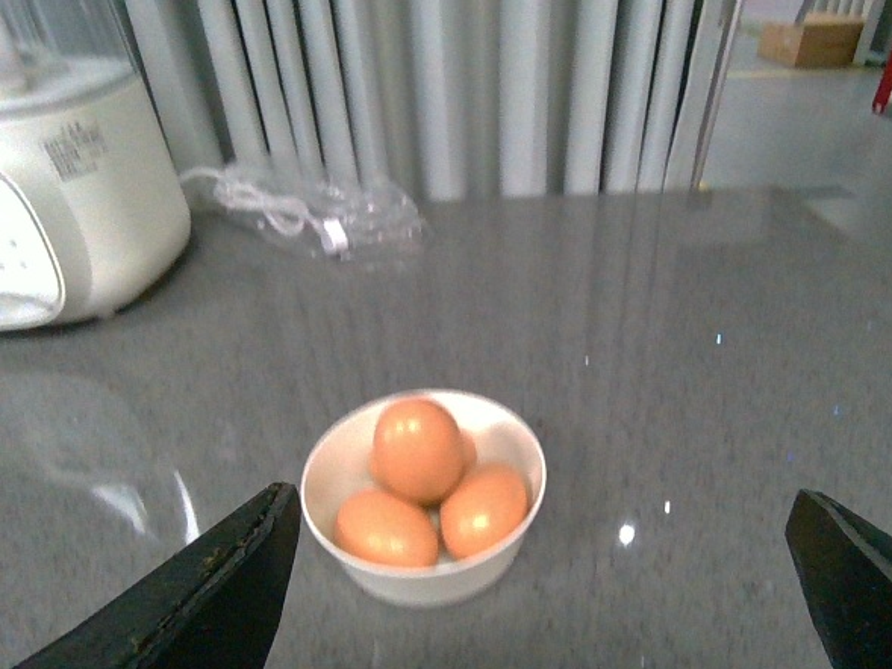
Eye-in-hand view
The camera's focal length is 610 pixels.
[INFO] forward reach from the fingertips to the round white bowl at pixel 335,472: 6.7 inches
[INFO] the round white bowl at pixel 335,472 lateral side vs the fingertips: left
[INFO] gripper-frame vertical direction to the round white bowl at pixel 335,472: down
